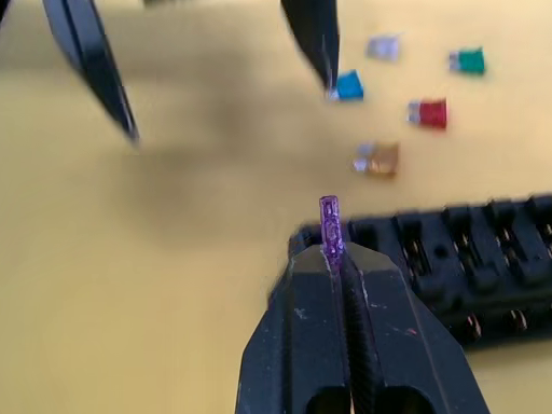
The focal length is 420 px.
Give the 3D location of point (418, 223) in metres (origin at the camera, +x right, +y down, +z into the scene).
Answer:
(0.048, 0.006, 0.139)

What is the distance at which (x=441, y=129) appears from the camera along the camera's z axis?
190mm

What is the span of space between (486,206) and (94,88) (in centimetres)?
13.7

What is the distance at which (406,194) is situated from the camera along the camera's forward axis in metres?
0.171

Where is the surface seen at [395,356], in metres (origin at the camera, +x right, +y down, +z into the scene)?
(0.017, 0.022, 0.060)

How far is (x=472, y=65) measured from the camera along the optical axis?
212mm

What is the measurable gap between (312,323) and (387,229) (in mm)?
82

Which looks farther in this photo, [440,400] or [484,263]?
[484,263]

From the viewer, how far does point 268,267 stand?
0.155 meters

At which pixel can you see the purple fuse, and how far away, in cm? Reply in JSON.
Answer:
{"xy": [329, 224], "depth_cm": 10.1}

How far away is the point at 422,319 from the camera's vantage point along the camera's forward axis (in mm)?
66

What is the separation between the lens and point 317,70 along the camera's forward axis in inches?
6.50

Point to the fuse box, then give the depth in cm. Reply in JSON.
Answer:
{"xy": [466, 261], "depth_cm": 13.3}

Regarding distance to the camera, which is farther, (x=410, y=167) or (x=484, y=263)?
(x=410, y=167)

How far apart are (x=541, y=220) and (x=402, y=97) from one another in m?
0.093

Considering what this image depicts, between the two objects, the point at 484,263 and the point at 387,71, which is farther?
the point at 387,71

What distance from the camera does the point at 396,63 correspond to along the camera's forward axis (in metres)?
0.217

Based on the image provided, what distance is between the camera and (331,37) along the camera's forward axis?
0.521 feet
